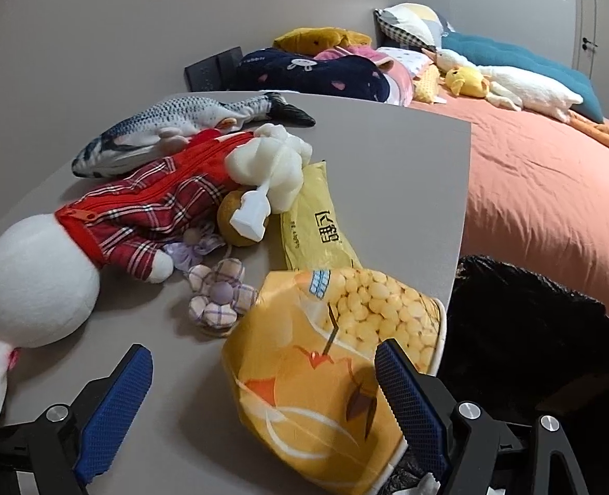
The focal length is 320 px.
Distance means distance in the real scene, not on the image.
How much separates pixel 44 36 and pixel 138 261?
397mm

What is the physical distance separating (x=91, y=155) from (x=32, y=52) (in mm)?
218

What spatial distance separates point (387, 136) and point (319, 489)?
0.298 meters

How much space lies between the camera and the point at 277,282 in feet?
0.378

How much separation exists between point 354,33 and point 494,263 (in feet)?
2.682

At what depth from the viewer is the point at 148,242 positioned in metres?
0.176

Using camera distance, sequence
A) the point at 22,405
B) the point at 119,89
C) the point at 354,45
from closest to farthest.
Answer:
the point at 22,405 → the point at 119,89 → the point at 354,45

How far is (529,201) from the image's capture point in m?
0.670

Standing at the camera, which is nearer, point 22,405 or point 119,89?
point 22,405

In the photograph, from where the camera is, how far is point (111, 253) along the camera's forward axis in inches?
6.22

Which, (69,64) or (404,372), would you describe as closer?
(404,372)

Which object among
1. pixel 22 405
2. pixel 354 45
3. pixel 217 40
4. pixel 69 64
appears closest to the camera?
pixel 22 405

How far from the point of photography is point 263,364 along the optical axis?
0.108m

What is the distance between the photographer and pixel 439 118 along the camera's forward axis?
1.090ft

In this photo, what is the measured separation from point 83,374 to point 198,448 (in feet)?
0.280

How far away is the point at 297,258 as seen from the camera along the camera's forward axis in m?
0.176

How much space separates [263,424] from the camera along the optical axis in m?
0.103

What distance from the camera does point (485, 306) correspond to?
288mm

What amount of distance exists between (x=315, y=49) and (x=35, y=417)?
79.6 cm

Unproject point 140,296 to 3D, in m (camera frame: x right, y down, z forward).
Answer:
(-0.103, 0.031, 0.180)

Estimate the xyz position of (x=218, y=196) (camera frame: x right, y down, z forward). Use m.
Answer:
(-0.053, -0.032, 0.193)

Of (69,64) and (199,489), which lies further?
(69,64)

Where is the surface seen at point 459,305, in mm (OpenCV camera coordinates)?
(161, 57, 297)
